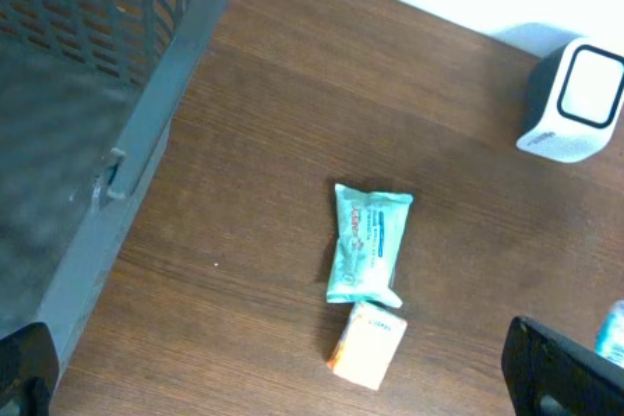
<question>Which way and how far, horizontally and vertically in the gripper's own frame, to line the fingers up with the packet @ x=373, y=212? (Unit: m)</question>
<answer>right by 0.097, down by 0.170</answer>
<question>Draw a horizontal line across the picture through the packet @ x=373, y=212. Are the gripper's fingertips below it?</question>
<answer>yes</answer>
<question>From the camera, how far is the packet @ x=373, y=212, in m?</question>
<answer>0.491</answer>
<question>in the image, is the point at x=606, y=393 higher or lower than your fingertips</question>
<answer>lower</answer>
